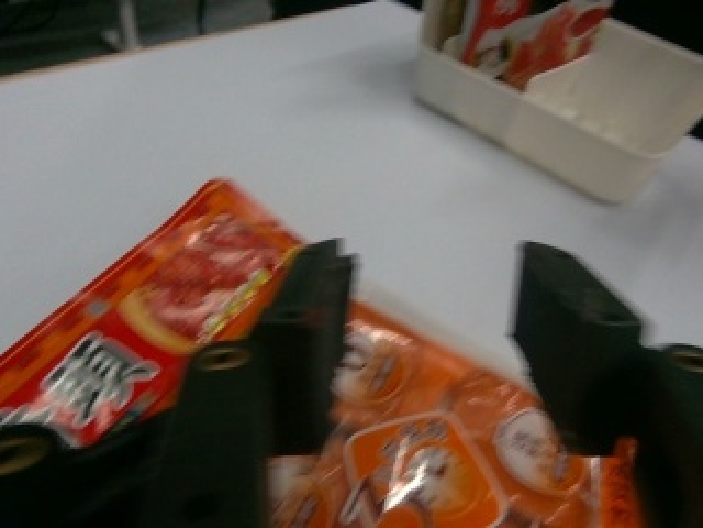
**Question:** The orange pack at (438,463) — depth?
**Answer:** 0.177 metres

**Question:** The cream bin at (581,133) or the red pack at (141,320): which one is farther away from the camera?
**Answer:** the cream bin

**Question:** How far is the red pack at (141,320) from the cream bin at (581,133)?
**Answer:** 0.313 metres

**Question:** please estimate depth for the spot at pixel (462,251)
**Answer:** 0.299 metres

